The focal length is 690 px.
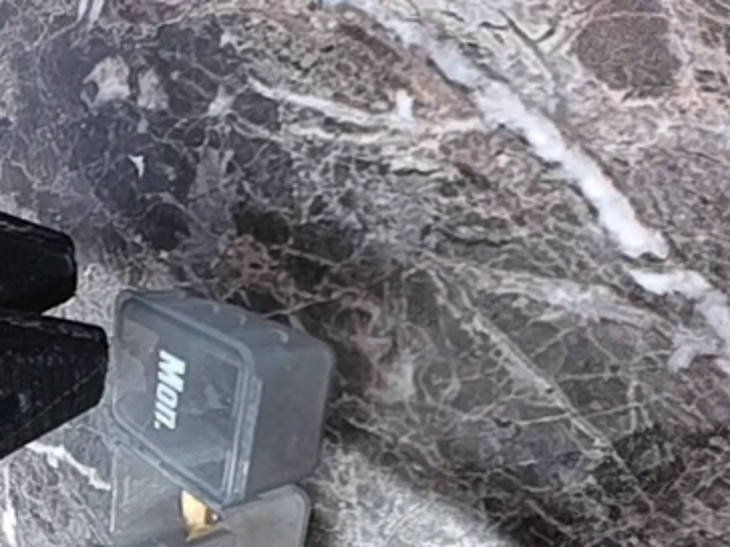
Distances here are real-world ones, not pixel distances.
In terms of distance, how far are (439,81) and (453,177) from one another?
0.016 metres

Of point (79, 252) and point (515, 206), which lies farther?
point (79, 252)

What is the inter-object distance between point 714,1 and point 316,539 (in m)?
0.119

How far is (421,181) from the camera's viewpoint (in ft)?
0.377

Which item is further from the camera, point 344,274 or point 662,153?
point 344,274

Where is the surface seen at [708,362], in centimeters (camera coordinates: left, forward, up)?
(-5.2, 9.5, -1.3)

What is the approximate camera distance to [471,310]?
11.2cm

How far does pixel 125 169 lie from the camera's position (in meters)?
0.146

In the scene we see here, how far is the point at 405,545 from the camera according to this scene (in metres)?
0.121

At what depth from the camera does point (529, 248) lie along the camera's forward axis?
0.107m

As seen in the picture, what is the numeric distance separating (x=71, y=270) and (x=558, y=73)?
3.88 inches

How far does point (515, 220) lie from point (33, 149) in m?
0.123

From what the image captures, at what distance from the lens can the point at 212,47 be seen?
133 millimetres

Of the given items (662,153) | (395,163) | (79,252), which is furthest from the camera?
(79,252)

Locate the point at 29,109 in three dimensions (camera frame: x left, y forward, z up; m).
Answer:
(0.086, 0.161, 0.044)

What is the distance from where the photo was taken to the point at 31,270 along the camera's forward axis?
12.6 cm

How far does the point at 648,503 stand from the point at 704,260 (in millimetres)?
39

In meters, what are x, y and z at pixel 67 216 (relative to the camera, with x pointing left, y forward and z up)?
(0.072, 0.156, 0.015)

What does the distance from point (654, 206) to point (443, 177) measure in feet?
0.114

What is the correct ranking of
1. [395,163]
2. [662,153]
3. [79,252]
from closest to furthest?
1. [662,153]
2. [395,163]
3. [79,252]

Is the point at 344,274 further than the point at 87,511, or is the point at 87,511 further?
the point at 87,511

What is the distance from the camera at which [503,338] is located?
11.0 cm

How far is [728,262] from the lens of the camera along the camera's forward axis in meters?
0.093
